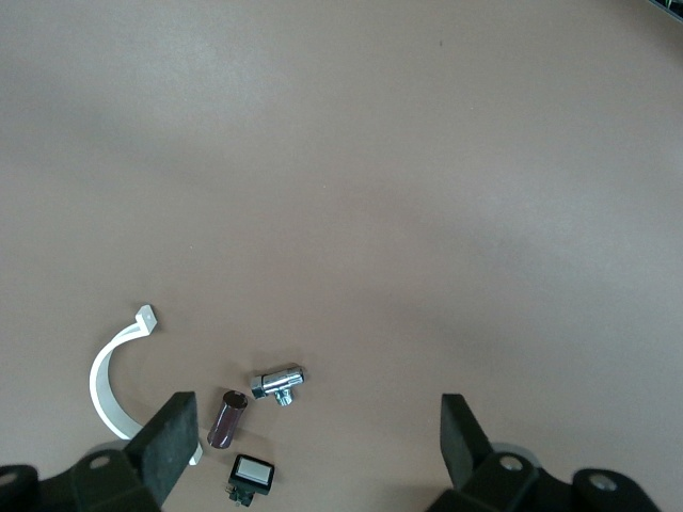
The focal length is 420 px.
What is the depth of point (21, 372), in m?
0.47
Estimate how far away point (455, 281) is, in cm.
44.9
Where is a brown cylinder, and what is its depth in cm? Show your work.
Location: (226, 419)
Endpoints: (216, 448), (238, 392)
Span in the image = sqrt((238 - 216)**2 + (448 - 392)**2) = 60 px
Real span ~ 6.8 cm
Depth = focal length * real span / span in the image = 420 * 6.8 / 60 = 47.6 cm
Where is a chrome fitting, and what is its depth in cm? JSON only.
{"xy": [279, 382], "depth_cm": 46.1}
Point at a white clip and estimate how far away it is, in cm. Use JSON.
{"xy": [100, 386], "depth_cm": 46.5}
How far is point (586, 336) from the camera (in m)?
0.47
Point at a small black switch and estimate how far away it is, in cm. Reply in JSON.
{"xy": [251, 474], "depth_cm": 49.1}
